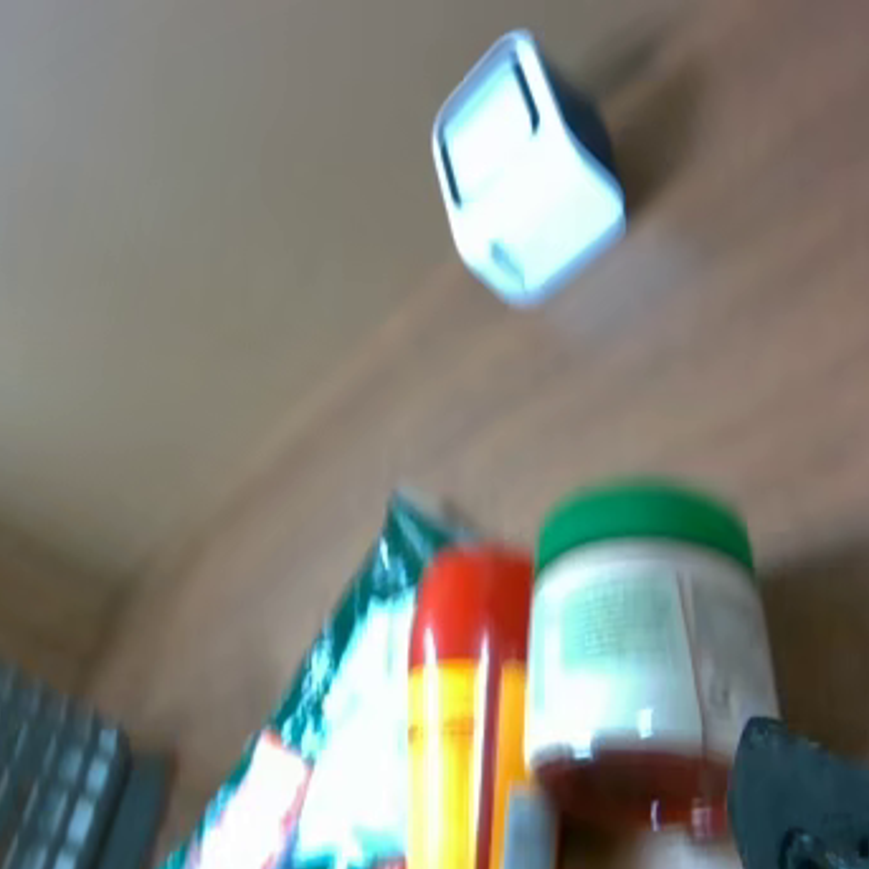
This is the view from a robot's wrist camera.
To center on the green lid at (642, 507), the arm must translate right.
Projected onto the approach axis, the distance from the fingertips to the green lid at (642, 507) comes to 0.138 meters.
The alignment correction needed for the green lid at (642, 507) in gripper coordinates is 0.088 meters right and 0.041 meters down.
